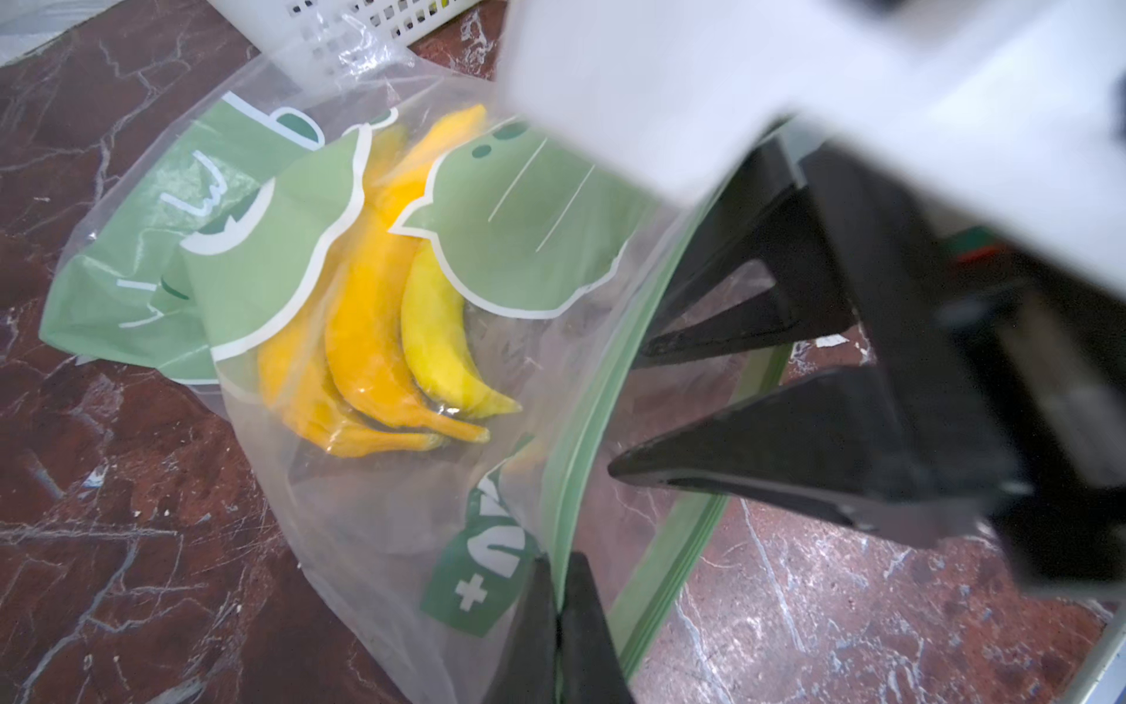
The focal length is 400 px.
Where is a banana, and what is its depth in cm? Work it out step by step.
Pixel: (440, 360)
Opposite edges: (407, 279), (481, 418)
Span in the image = sqrt((481 - 407)^2 + (418 - 279)^2) = 157 px
Real span ≈ 6.7 cm
Depth = focal length * real span / span in the image = 400 * 6.7 / 157 = 17.1 cm
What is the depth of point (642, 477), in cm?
11.7
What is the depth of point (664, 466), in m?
0.105
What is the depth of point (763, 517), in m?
0.183
